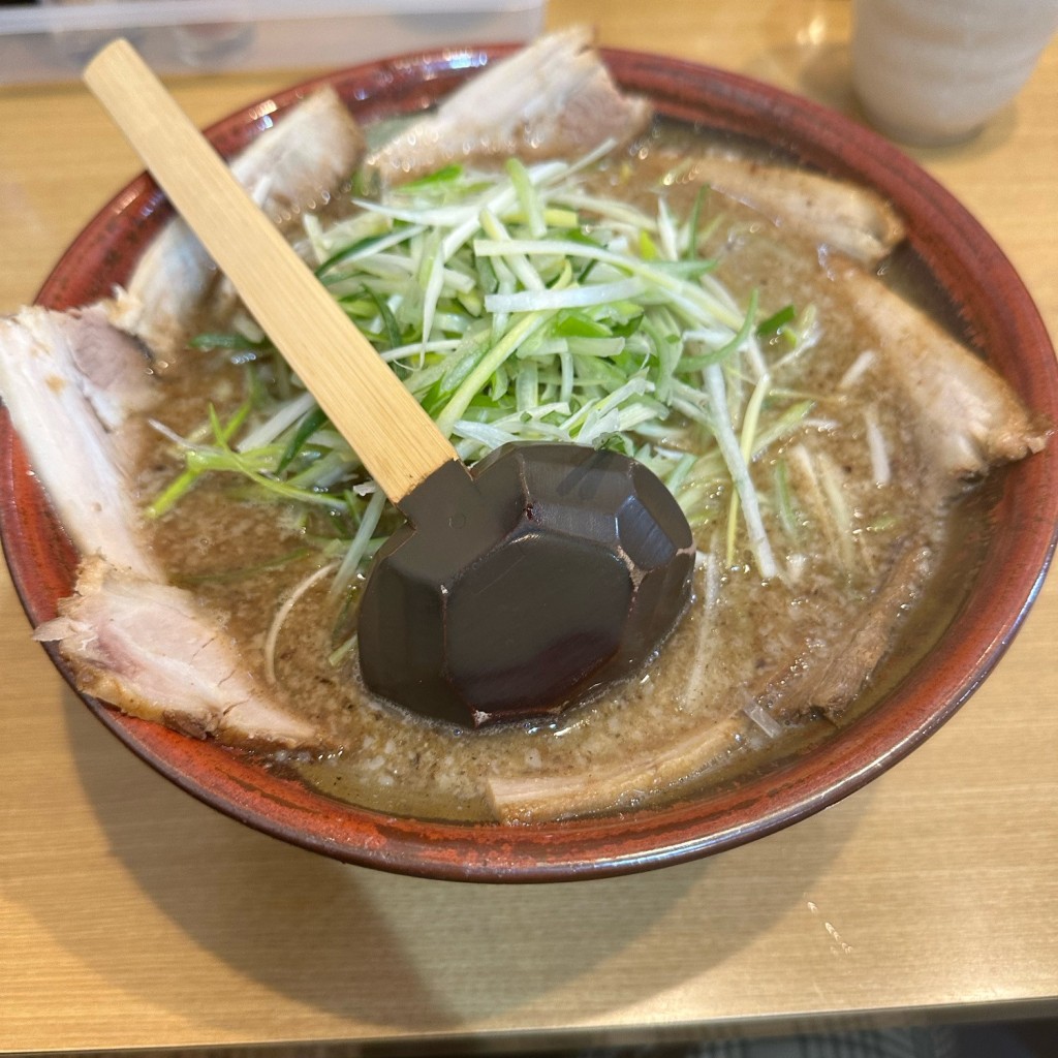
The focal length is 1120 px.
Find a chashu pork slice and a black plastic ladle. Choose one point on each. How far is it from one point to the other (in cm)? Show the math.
Chashu pork slice: pixel (522, 112), depth ~ 30.0 cm
Black plastic ladle: pixel (471, 537), depth ~ 20.8 cm
Offset across the image ~ 11.4 cm
Depth offset = 30.0 - 20.8 = 9.2 cm
Straight-line distance = sqrt(offset across the image**2 + depth offset**2) = sqrt(11.4**2 + 9.2**2) = 14.6 cm
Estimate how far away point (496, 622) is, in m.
0.21
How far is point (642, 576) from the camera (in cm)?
21.3
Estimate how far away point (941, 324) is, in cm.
25.5
